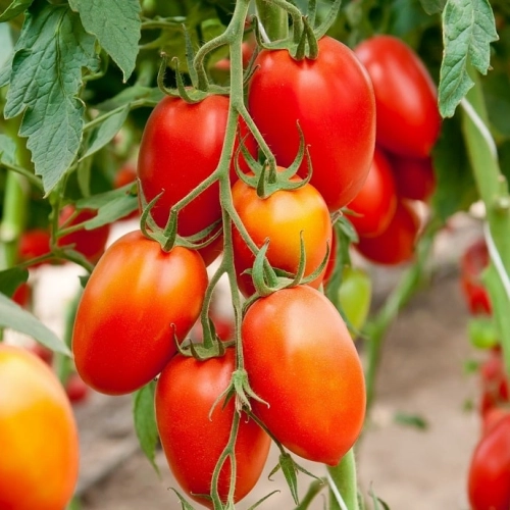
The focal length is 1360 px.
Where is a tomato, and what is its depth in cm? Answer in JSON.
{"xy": [305, 373], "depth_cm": 52.5}
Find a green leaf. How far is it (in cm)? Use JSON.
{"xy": [146, 421], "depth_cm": 68.5}
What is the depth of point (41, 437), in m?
0.546
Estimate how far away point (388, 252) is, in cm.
87.9
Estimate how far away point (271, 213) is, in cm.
54.2
